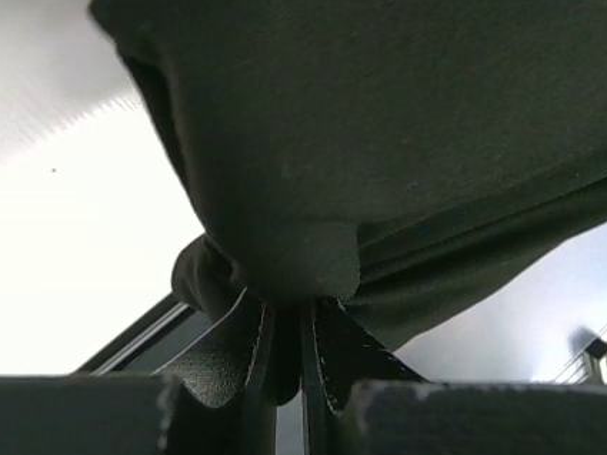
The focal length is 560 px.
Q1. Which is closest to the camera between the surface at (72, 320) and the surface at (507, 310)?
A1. The surface at (72, 320).

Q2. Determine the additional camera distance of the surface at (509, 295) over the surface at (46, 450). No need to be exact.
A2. Roughly 59 cm.

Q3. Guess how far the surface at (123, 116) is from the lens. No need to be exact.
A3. Roughly 33 cm.

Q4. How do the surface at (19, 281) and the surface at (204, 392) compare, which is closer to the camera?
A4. The surface at (204, 392).

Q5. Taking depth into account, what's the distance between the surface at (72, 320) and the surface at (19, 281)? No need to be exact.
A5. Roughly 5 cm.

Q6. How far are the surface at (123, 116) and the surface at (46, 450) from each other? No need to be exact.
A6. Roughly 32 cm.

